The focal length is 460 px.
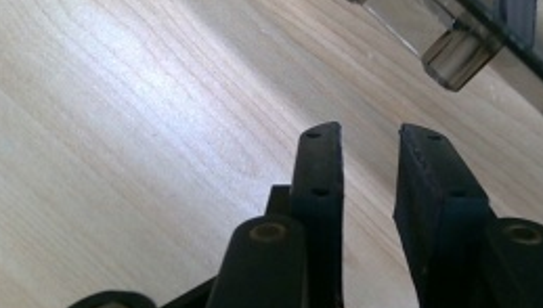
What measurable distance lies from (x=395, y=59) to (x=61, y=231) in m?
0.15

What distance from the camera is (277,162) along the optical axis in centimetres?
17.4

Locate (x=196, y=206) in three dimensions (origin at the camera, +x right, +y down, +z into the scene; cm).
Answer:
(-2.8, 2.0, 18.3)

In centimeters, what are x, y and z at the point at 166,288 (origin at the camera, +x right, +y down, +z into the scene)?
(-4.1, 5.4, 19.0)

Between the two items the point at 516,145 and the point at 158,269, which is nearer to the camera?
the point at 516,145

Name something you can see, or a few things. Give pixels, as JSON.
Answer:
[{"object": "small clear cylindrical handle", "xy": [409, 7]}]

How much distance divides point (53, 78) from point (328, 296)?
0.16 m

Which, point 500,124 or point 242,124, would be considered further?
point 242,124

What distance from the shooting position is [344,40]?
0.16m

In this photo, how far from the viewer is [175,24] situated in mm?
176

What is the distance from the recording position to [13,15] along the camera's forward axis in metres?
0.19

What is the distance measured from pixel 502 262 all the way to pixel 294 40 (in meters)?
0.12

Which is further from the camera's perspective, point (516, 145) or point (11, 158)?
point (11, 158)

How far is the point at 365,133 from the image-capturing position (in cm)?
16.5

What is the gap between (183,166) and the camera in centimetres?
18.2

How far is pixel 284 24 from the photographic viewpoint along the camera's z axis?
0.17m

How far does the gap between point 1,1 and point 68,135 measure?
58 mm

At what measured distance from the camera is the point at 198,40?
0.17 m
